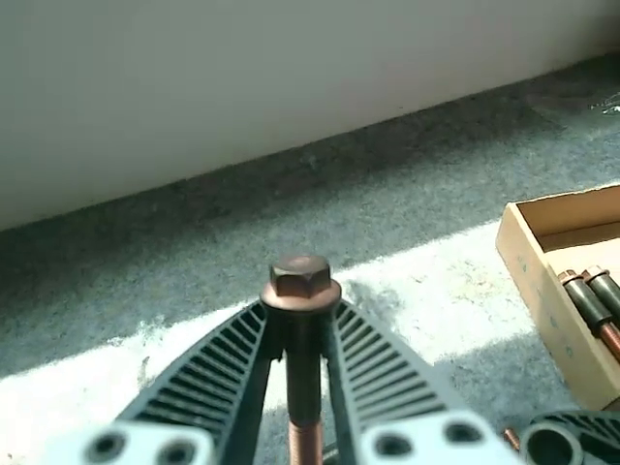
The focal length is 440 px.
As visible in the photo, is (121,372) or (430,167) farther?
(430,167)

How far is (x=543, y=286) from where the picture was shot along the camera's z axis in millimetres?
306

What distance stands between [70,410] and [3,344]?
10.2cm

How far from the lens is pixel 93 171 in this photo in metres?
0.451

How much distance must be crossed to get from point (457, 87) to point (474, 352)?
0.324m

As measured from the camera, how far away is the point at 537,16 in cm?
47.4

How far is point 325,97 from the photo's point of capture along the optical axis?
46.9cm

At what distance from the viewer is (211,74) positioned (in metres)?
0.415

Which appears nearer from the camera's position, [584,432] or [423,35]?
[584,432]

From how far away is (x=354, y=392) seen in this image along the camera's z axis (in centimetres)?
8.5

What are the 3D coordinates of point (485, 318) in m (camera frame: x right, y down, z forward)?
(0.135, 0.066, 0.336)

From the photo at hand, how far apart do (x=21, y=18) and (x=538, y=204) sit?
1.407 feet

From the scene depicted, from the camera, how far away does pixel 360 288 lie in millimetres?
366

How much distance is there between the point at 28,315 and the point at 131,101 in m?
0.214

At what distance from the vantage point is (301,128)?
0.488 m

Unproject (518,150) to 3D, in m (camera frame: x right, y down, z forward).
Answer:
(0.215, -0.084, 0.453)

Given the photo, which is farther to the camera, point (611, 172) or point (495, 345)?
point (611, 172)

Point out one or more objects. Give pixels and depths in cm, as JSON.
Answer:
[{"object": "pale wall", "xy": [292, 68], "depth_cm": 43.4}, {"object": "copper bolt", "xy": [301, 292], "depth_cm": 10.7}]
